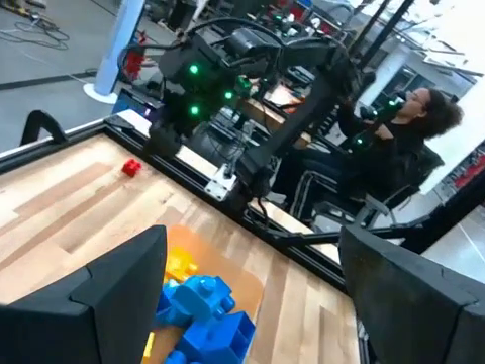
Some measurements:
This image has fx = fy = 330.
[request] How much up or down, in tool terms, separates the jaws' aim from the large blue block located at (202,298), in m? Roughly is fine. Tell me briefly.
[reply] 0.25 m down relative to the gripper axis.
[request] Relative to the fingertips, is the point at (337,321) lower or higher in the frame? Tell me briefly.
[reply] The point at (337,321) is lower in the frame.
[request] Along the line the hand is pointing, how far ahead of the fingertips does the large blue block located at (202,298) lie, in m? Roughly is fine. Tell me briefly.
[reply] Something like 0.28 m.
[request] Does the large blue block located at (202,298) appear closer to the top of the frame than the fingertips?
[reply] No.
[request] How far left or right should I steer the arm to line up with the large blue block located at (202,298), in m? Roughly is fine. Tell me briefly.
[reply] Best guess: 0.04 m left.
